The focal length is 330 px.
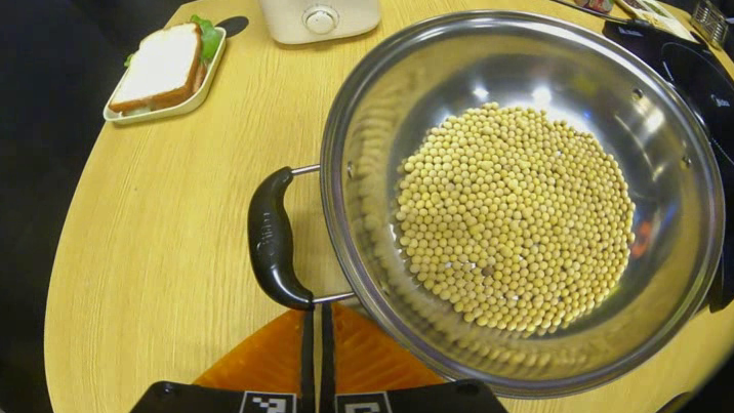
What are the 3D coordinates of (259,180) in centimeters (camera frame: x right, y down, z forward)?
(-8.0, -2.1, 23.7)

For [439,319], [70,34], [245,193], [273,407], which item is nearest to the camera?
[273,407]

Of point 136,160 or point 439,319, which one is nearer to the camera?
point 439,319

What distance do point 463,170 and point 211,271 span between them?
19.2 centimetres

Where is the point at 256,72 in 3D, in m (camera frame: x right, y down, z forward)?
(-0.110, -0.154, 0.292)

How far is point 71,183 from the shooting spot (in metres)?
0.478

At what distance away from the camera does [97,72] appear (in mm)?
465

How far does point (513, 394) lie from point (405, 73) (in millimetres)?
217

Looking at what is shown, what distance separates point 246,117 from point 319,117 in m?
0.068

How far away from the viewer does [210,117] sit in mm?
271

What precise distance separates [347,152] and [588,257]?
18.0 cm

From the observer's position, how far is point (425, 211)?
208 millimetres

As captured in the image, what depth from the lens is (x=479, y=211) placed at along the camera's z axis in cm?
20.6

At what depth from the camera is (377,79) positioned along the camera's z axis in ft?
0.605

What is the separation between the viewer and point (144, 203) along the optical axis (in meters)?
0.235

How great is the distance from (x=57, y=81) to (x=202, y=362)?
666 mm

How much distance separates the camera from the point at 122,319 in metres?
0.189

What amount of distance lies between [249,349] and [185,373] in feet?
0.422

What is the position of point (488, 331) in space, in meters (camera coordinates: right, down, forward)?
(0.072, 0.083, 0.170)

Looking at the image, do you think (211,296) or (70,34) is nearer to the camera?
(211,296)

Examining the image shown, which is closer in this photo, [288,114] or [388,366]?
[388,366]

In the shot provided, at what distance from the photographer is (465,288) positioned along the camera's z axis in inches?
7.27

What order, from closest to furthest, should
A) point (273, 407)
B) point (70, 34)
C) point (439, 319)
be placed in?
point (273, 407)
point (439, 319)
point (70, 34)
